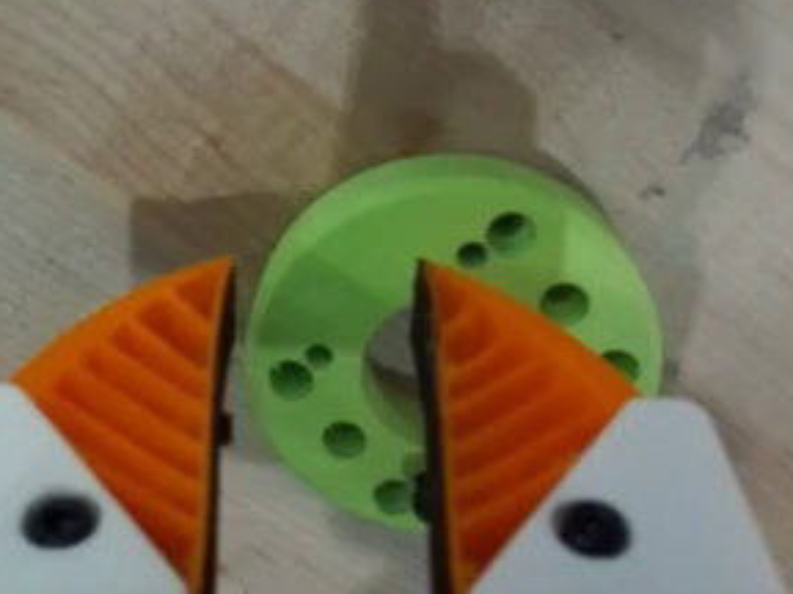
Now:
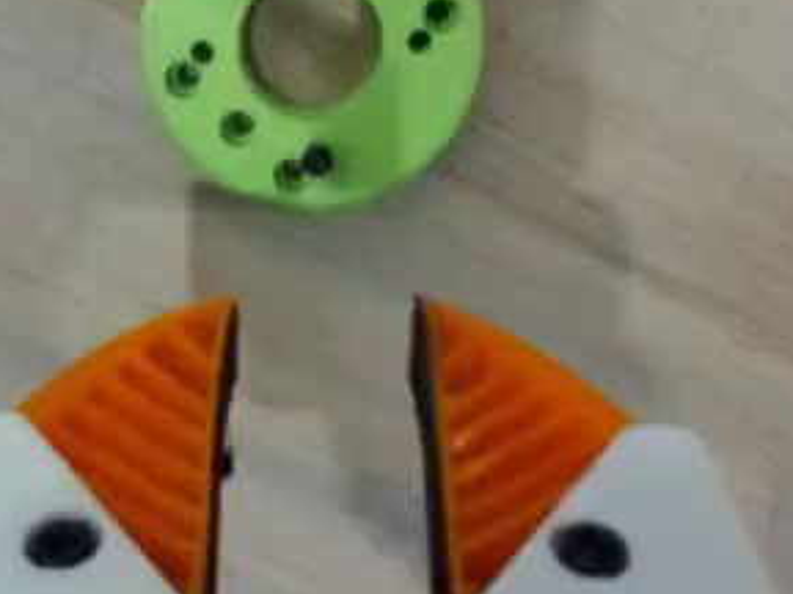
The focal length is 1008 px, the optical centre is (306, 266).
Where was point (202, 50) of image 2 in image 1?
[320, 353]
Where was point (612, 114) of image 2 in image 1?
[770, 468]
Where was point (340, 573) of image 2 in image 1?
out of view
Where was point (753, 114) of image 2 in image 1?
out of view
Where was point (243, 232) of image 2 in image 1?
[316, 505]
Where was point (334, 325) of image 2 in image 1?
out of view
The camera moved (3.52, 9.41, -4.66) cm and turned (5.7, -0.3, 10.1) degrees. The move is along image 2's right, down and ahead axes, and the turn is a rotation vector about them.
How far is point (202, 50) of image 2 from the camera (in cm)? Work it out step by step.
In image 1: (320, 353)
Lens distortion: small
Without the rotation = (320, 353) rotated by (-5.7, 0.3, -10.1) degrees = (350, 450)
Disparity in y = 450 - 50 = 400 px
Pixels from centre = 450 - 266 = 184 px
Depth = (focal length * move down - pixels from centre * move ahead) / disparity = (1008 * 9.41 - 184 * (-4.66)) / 400 = (9485.28 - (-857.44)) / 400 = 10342.72 / 400 = 25.9 cm
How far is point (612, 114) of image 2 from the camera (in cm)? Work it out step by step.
In image 1: (770, 468)
Lens distortion: small
Without the rotation = (770, 468) rotated by (-5.7, 0.3, -10.1) degrees = (824, 487)
Disparity in y = 487 - 114 = 373 px
Pixels from centre = 487 - 266 = 221 px
Depth = (focal length * move down - pixels from centre * move ahead) / disparity = (1008 * 9.41 - 221 * (-4.66)) / 373 = (9485.28 - (-1029.86)) / 373 = 10515.14 / 373 = 28.2 cm
